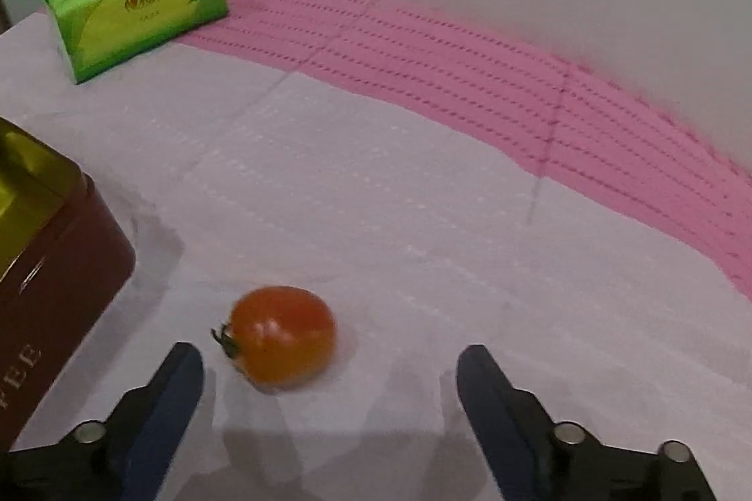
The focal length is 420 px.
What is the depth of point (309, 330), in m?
0.121
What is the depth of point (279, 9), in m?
0.295
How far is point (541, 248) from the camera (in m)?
0.166
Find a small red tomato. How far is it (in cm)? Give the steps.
Location: (280, 334)
Edges: (242, 296), (318, 372)
Size in pixels = √((318 − 242)² + (372 − 296)²) = 107 px
Real size ≈ 3.3 cm
Distance from the camera = focal length × real size ÷ size in pixels = 420 × 3.3 ÷ 107 = 13.0 cm
